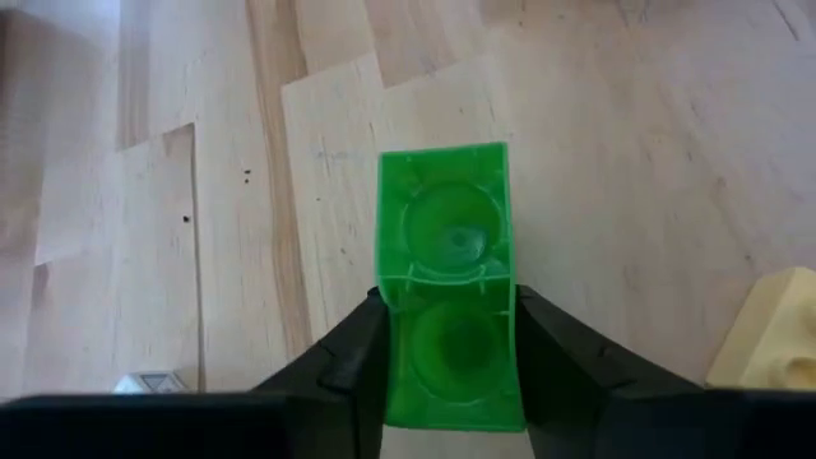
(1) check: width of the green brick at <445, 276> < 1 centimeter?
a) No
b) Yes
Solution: a
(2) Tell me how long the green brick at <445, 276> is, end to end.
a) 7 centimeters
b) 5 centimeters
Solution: a
